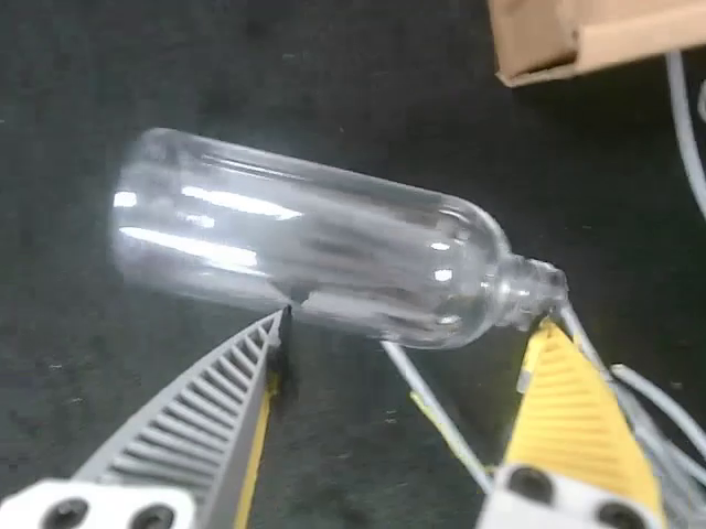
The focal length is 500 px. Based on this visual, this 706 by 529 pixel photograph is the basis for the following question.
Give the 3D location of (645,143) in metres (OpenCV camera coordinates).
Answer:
(0.088, -0.033, 0.145)

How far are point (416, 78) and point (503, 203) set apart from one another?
4.5 cm

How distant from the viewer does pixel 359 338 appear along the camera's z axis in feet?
0.542

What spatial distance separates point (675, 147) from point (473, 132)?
58 mm

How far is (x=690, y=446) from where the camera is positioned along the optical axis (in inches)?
6.41

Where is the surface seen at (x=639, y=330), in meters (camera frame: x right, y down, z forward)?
(0.093, 0.022, 0.157)

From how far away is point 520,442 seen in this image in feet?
0.321

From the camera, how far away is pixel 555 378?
116 millimetres

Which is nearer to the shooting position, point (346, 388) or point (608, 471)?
point (608, 471)

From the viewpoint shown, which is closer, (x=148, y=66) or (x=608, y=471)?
(x=608, y=471)

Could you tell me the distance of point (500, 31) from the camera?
0.134 m

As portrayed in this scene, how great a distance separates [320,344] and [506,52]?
0.103 m

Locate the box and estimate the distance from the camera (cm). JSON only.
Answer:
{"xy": [586, 33], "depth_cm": 8.6}

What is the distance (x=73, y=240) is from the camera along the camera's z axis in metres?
0.164

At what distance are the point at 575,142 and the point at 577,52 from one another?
2.43 inches

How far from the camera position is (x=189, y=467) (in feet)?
0.298

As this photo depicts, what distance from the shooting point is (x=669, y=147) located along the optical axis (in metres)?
0.145

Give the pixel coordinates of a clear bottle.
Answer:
(320, 255)

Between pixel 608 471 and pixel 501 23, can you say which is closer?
pixel 608 471
